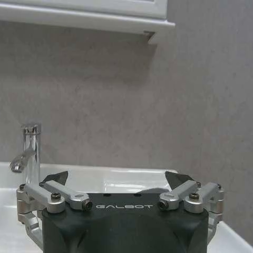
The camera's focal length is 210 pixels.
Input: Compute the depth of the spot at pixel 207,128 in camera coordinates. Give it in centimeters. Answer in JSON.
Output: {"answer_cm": 63.7}
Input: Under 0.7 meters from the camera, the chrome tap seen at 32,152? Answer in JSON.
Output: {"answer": true}
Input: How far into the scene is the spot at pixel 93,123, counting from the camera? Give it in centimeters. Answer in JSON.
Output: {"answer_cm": 57.7}
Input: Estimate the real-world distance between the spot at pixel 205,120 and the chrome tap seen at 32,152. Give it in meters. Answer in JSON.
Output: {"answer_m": 0.495}
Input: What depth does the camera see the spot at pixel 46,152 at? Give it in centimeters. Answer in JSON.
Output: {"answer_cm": 56.1}
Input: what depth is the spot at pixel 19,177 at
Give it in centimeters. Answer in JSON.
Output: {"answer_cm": 52.6}
